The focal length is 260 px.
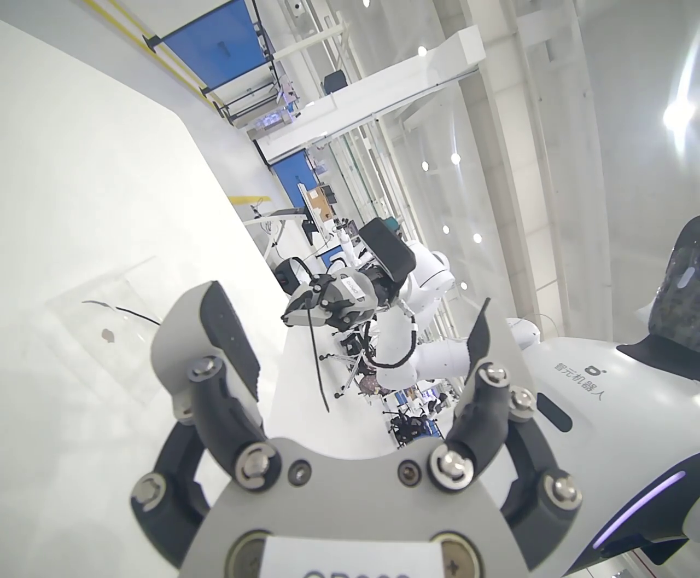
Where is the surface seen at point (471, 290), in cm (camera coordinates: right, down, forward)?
(272.4, 4.8, 610.8)

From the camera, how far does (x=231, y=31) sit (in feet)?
8.538

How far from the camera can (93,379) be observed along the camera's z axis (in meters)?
0.198

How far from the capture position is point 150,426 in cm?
22.6

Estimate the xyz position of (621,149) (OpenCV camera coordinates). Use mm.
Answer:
(2901, -1526, 2583)

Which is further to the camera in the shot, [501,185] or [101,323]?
[501,185]

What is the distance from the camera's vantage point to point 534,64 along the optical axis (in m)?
3.023

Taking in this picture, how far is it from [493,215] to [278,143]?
4.227 m

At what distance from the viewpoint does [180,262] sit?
1.256ft

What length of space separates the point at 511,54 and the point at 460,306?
472.1 centimetres

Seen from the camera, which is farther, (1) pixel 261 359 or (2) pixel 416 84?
(2) pixel 416 84

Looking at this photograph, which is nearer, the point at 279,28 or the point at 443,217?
the point at 279,28

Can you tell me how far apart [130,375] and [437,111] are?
588.6 centimetres

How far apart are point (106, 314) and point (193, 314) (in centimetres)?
24.2

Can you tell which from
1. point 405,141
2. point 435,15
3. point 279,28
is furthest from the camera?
point 405,141

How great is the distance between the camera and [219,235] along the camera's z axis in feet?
1.814

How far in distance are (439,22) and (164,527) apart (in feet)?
18.011

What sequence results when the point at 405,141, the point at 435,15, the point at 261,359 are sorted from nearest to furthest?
the point at 261,359 < the point at 435,15 < the point at 405,141

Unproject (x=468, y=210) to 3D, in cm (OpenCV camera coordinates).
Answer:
(232.3, -161.3, 534.4)

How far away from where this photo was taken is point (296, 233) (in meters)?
4.558

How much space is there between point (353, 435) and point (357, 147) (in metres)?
5.593

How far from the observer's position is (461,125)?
4434 millimetres

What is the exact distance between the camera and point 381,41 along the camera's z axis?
4.453 metres
